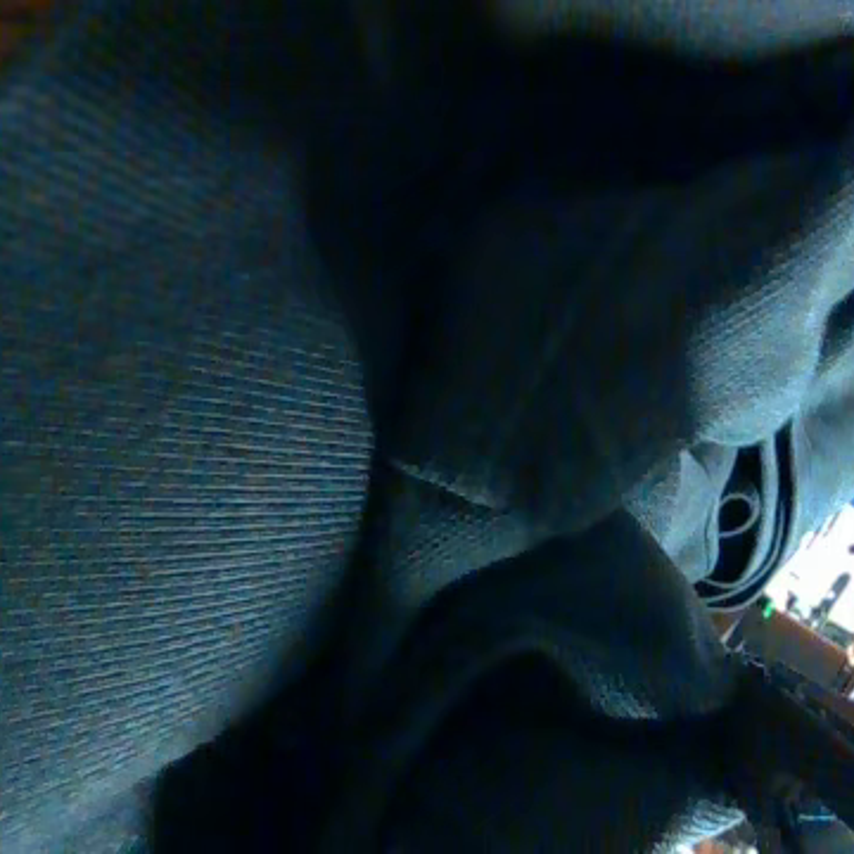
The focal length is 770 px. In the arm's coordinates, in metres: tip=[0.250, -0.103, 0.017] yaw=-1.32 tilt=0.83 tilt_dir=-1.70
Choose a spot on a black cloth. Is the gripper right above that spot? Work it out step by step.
Black cloth: pixel (421, 281)
Going straight down, the gripper lands at: (379, 700)
Error right in the picture ≈ 0.026 m
Error up in the picture ≈ 0.040 m
Picture right, in the arm's axes = (cos(yaw), sin(yaw)) = (cos(-1.32), sin(-1.32)) = (0.248, -0.969)
Picture up, in the arm's axes = (-sin(yaw), cos(yaw)) = (0.969, 0.248)
Move = error right * picture right + error up * picture up = 0.026 * (0.248, -0.969) + 0.040 * (0.969, 0.248) = (0.045, -0.015) m
Target = tip + move = (0.250, -0.103) + (0.045, -0.015) = (0.295, -0.118) m
Length of the move = sqrt(0.045^2 + (-0.015)^2) = 0.047 m
Lined up (within 0.02 m)? 0.047 >= 0.02, so no
